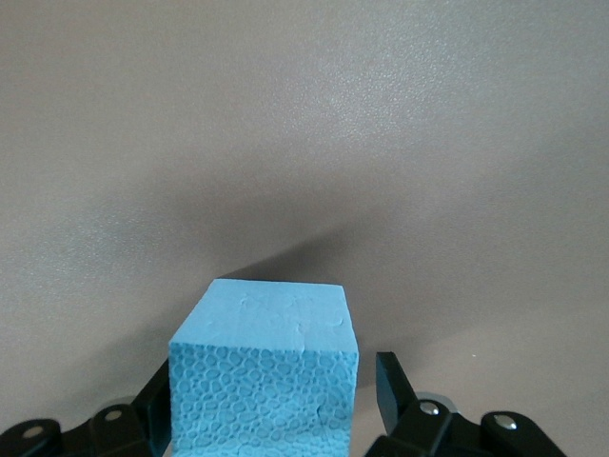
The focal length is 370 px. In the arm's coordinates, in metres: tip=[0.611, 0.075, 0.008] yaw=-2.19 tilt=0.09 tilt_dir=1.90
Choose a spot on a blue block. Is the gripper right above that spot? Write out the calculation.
Blue block: pixel (265, 356)
Spot straight below the gripper: (282, 364)
Offset right in the image ≈ 0.000 m
Offset up in the image ≈ 0.031 m
Image right, in the arm's axes = (cos(yaw), sin(yaw)) = (cos(-2.19), sin(-2.19)) = (-0.580, -0.814)
Image up, in the arm's axes = (-sin(yaw), cos(yaw)) = (0.814, -0.580)
Move = offset right × image right + offset up × image up = 0.000 × (-0.580, -0.814) + 0.031 × (0.814, -0.580) = (0.025, -0.018) m
Target = tip + move = (0.611, 0.075) + (0.025, -0.018) = (0.636, 0.057) m
Distance to move = √(0.025² + (-0.018)²) = 0.031 m
Lined up (within 0.02 m)? 0.031 ≥ 0.02, so no
